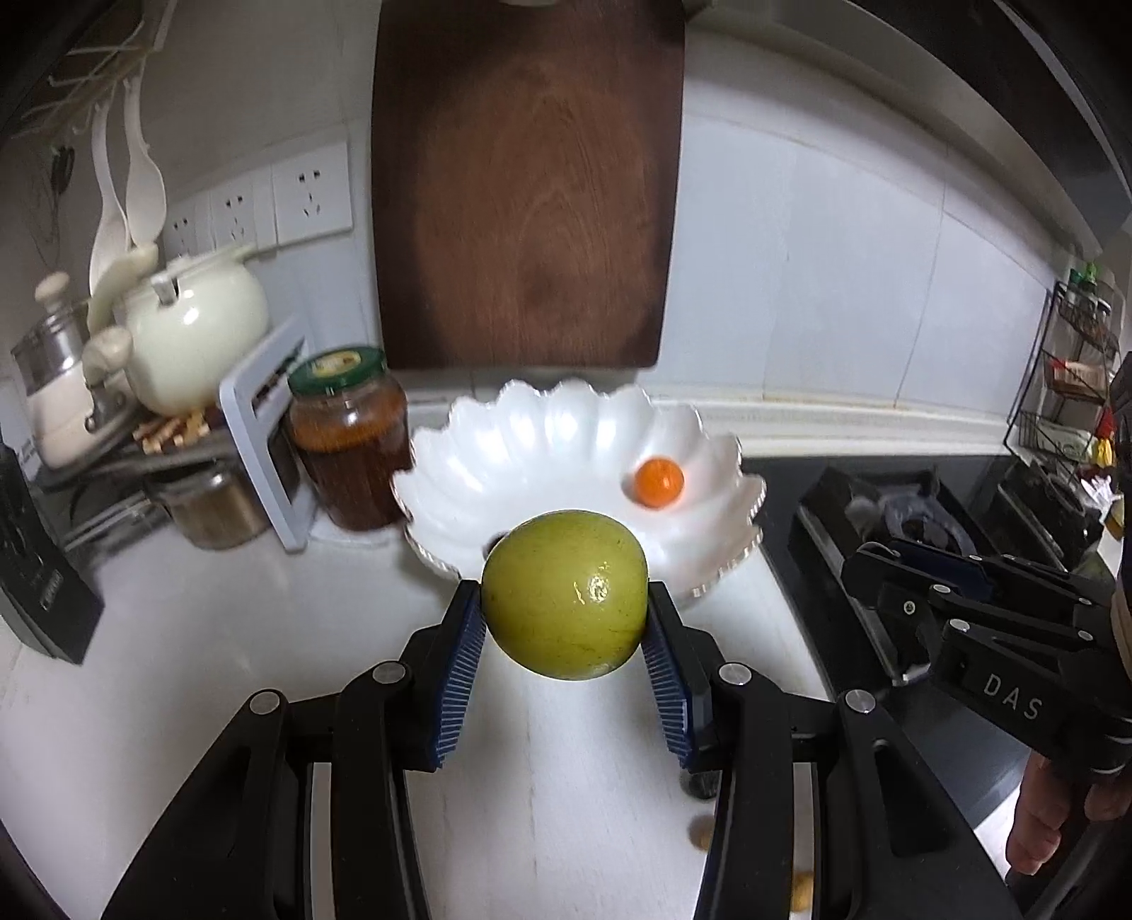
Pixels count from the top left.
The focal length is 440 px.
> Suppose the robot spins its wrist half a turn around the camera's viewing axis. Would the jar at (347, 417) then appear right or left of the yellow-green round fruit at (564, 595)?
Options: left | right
right
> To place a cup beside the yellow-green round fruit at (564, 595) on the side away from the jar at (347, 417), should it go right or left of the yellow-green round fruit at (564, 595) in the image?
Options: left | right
right
